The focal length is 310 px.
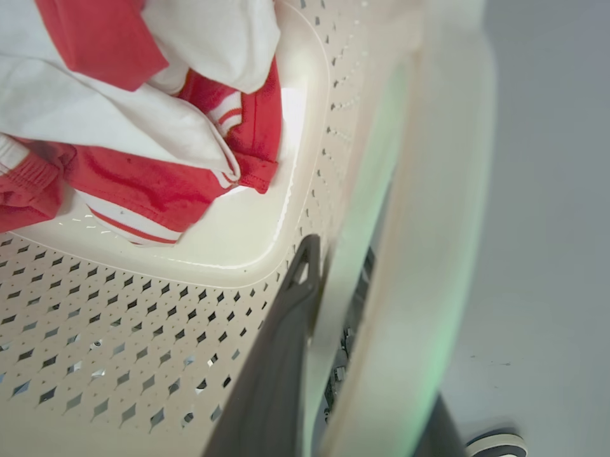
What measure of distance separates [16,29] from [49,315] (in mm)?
153

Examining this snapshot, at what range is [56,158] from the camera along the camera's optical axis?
186 mm

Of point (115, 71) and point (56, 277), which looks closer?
point (115, 71)

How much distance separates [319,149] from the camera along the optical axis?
0.193 m

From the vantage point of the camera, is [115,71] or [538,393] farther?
[538,393]

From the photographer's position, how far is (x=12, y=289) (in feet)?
0.662

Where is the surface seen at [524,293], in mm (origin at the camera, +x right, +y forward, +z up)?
(165, 223, -49)

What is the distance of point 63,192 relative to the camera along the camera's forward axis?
20.9 cm

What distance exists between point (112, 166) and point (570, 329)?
0.345 meters

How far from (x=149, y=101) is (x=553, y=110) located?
0.231 m

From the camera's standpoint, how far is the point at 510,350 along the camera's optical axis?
24.0 cm

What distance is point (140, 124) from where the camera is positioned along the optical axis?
0.160m

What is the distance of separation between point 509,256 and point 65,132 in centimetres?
27.6

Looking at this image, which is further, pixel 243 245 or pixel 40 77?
pixel 243 245

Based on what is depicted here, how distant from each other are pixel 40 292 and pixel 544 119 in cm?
33.5

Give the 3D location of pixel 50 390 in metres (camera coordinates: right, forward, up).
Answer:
(-0.124, 0.158, -0.079)

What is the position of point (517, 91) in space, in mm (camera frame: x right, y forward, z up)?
(129, 179, 83)

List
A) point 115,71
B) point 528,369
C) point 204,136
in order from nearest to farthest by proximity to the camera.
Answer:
point 115,71 → point 204,136 → point 528,369

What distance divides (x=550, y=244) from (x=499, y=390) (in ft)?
0.443

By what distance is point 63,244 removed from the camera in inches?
9.09

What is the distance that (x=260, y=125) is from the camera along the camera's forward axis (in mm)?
191

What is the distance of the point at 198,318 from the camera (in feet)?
0.698

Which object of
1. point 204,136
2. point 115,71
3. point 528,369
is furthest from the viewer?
point 528,369
